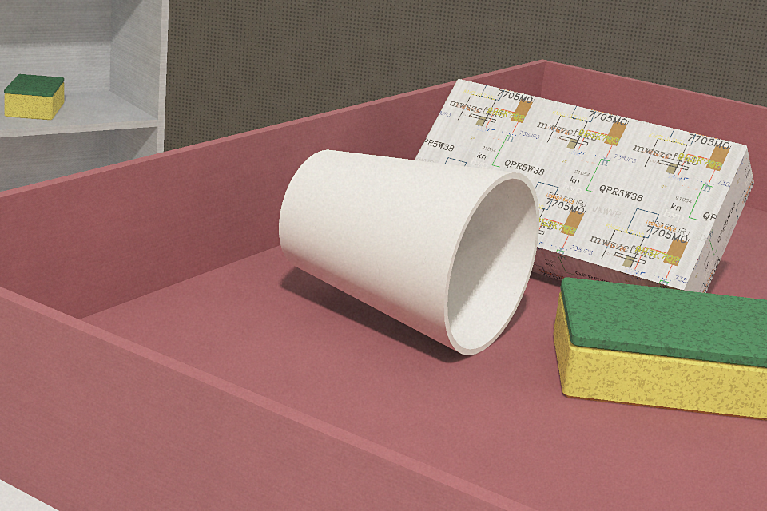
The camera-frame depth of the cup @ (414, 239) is 0.573 meters.
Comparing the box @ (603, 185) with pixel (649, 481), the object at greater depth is the box @ (603, 185).
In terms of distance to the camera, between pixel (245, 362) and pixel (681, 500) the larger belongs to pixel (245, 362).
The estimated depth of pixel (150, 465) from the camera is 0.418 meters.
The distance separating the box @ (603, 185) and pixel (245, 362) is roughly 0.236 meters.
